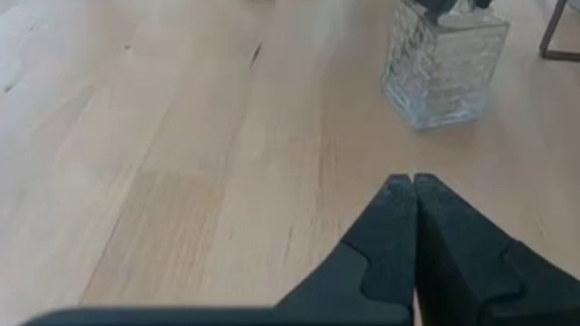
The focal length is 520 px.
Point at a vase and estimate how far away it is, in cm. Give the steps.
Position in the image: (447, 46)
Edge pixels: (431, 126), (454, 5)
Apparent size = √((454 − 431)² + (126 − 5)²) = 123 px
Physical size ≈ 7.5 cm
Distance from the camera = focal length × physical size / apparent size = 520 × 7.5 / 123 = 31.7 cm
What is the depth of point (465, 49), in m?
0.306
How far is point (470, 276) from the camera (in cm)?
6.6
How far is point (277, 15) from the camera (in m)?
0.412
